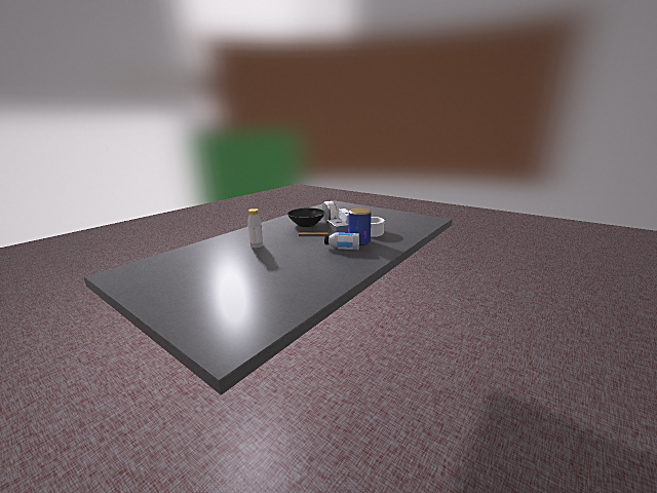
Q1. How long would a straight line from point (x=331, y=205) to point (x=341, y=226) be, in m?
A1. 0.139

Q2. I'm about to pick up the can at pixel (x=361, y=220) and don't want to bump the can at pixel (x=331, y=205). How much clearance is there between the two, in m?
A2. 0.177

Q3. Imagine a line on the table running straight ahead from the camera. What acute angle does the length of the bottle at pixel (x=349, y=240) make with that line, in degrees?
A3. 79

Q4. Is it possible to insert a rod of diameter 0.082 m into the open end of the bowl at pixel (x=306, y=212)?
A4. Yes

